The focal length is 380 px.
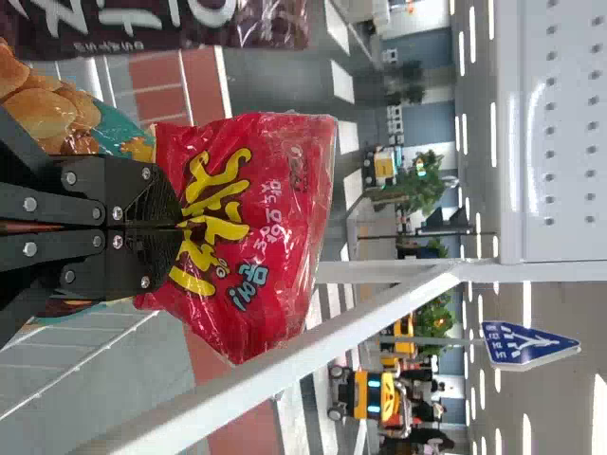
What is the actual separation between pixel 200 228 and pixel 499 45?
223 mm

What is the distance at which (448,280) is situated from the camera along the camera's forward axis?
27.3 cm

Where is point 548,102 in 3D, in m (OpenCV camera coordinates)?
(0.156, -0.080, 0.240)

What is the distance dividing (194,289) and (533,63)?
0.822ft

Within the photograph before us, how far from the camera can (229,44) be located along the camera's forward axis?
273mm

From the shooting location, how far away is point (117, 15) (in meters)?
0.26

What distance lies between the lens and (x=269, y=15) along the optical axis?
26.8cm

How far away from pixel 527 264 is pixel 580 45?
147 mm

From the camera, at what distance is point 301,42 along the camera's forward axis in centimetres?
27.7

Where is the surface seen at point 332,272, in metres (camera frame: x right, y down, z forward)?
(0.021, 0.040, 0.319)

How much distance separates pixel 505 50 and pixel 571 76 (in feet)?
0.15

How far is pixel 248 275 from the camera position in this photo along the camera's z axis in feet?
0.51

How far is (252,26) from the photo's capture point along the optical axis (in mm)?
269

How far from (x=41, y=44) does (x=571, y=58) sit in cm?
36.5

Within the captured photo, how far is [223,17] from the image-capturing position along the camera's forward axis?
26.3 centimetres

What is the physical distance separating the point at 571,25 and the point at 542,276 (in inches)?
6.58

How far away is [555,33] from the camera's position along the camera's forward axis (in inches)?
9.25

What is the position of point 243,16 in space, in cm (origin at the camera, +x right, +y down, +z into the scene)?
(-4.6, -15.0, 26.5)
